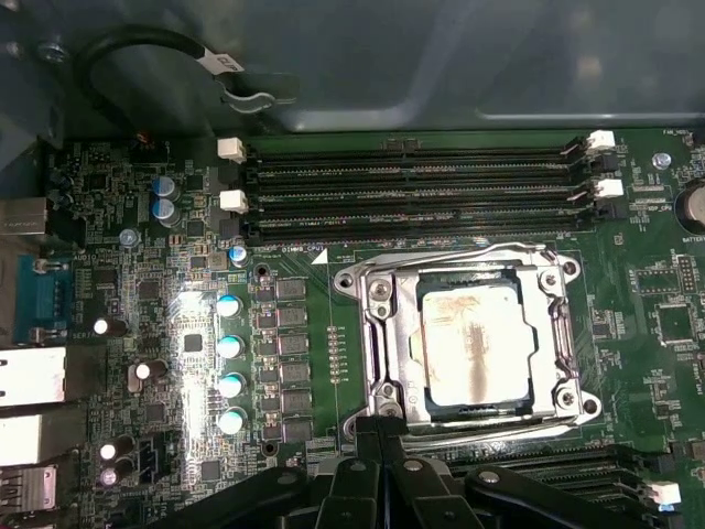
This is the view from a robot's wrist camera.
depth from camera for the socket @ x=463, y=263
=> 176 millimeters
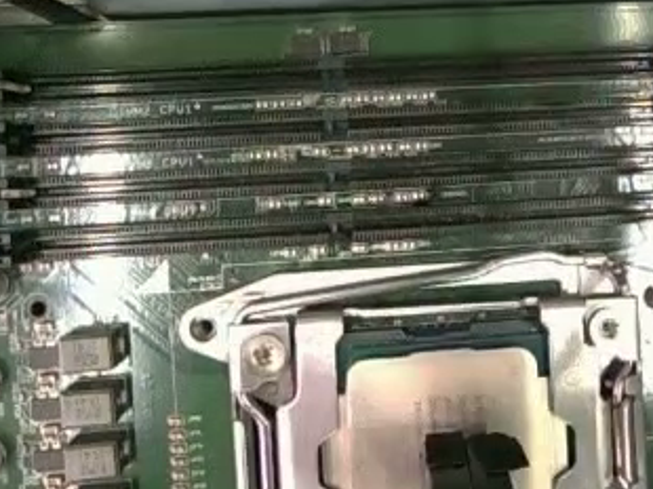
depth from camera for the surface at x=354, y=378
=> 168 millimeters
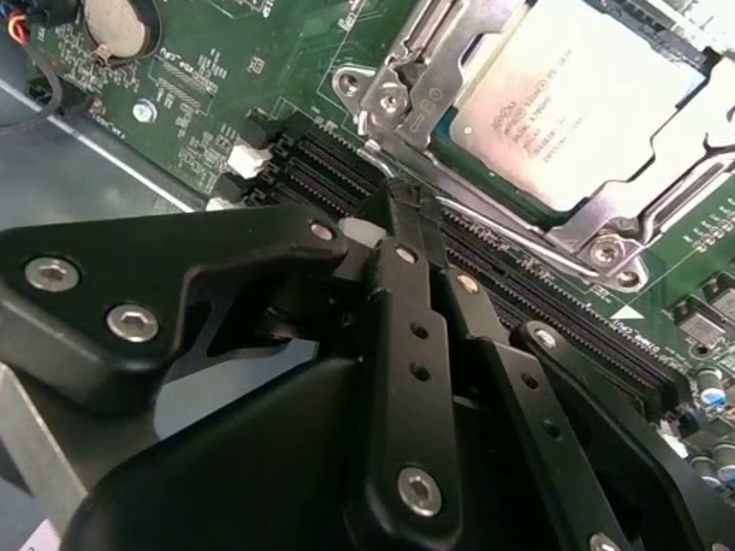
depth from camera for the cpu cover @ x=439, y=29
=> 130 millimeters
